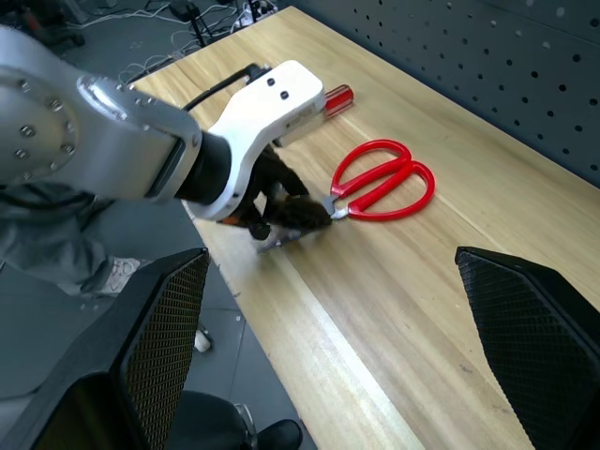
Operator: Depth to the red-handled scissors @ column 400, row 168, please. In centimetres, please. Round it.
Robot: Roughly 34 centimetres.
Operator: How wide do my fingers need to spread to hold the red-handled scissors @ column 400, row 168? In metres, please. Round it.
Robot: Roughly 0.09 metres.
